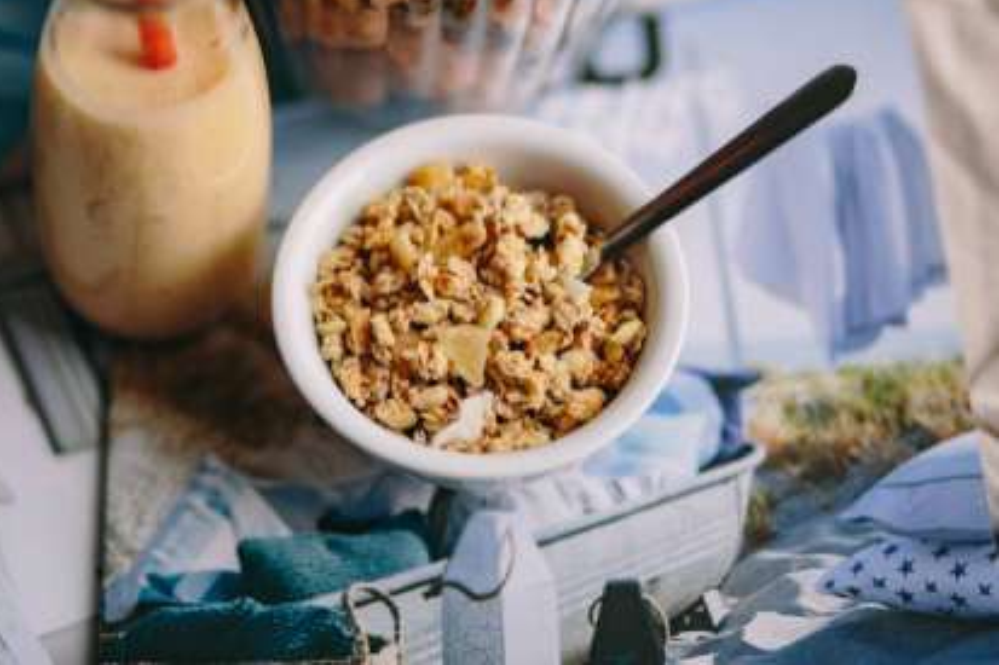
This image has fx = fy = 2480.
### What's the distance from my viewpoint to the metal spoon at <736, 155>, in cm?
66.2 cm

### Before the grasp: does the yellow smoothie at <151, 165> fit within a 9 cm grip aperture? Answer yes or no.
yes

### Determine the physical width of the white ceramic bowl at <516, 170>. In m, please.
0.114 m

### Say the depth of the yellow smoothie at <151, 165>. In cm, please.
66.1 cm

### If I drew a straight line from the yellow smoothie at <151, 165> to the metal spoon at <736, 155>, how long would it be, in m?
0.156 m

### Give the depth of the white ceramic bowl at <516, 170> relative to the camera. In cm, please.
70.3 cm

